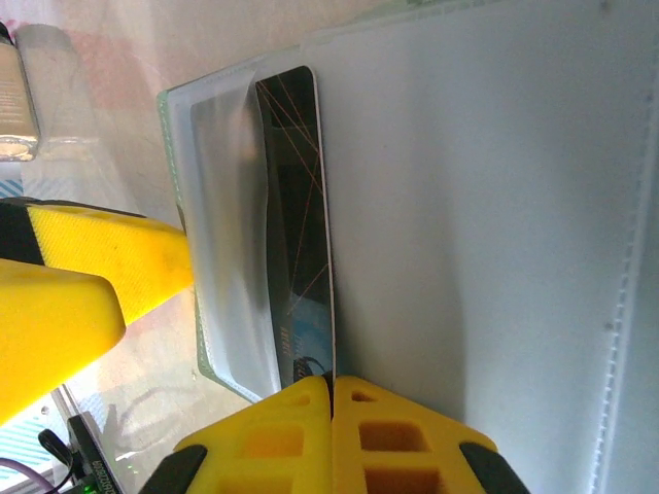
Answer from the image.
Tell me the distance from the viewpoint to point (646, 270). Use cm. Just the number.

5.0

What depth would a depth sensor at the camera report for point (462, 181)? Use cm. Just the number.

6.4

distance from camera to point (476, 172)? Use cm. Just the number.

6.2

